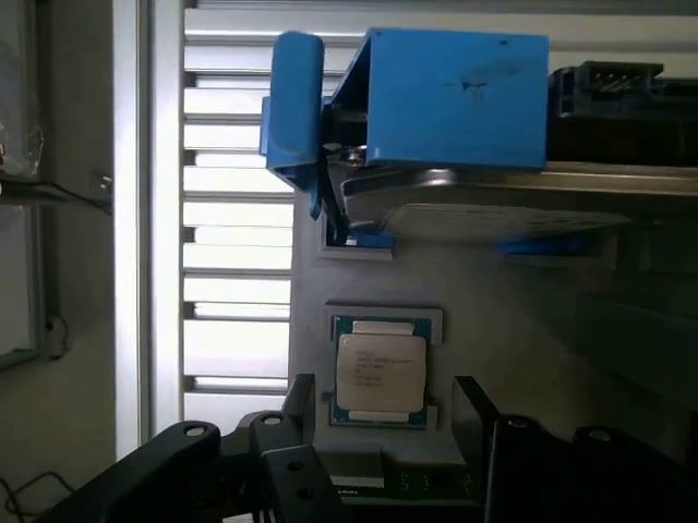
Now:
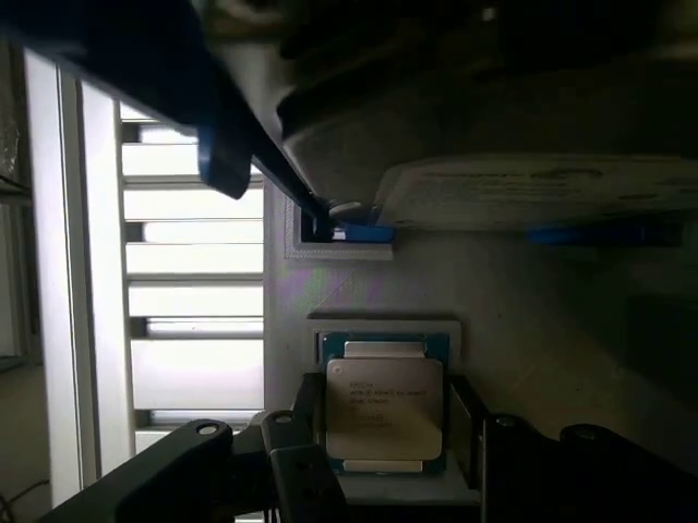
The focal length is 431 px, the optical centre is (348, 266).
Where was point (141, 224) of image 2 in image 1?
[194, 229]
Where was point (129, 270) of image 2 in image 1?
[184, 265]
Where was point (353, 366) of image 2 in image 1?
[359, 340]
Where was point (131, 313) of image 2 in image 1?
[185, 298]
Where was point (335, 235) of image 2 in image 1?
[347, 242]
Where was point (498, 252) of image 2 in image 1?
[473, 257]
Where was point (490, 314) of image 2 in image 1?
[466, 305]
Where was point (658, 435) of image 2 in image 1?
[595, 403]
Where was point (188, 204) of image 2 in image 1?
[233, 214]
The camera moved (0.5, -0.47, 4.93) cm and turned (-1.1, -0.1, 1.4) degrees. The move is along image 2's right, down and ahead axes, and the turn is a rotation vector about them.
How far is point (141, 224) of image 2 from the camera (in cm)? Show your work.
In image 1: (194, 229)
Lens distortion: small
Corrected for the turn = (194, 229) rotated by (1.1, 0.1, -1.4) degrees = (194, 224)
Parallax in x = 194 - 141 = 53 px
Pixels from centre = 194 - 348 = -154 px
Depth = (focal length · move right - pixels from centre · move ahead) / parallax = (431 · 0.5 - (-154) · 4.93) / 53 = (215.5 - (-759.22)) / 53 = 974.72 / 53 = 18.4 cm
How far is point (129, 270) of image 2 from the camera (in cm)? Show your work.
In image 1: (184, 265)
Lens distortion: small
Corrected for the turn = (184, 265) rotated by (1.1, 0.1, -1.4) degrees = (185, 261)
Parallax in x = 185 - 129 = 56 px
Pixels from centre = 185 - 348 = -163 px
Depth = (focal length · move right - pixels from centre · move ahead) / parallax = (431 · 0.5 - (-163) · 4.93) / 56 = (215.5 - (-803.59)) / 56 = 1019.09 / 56 = 18.2 cm
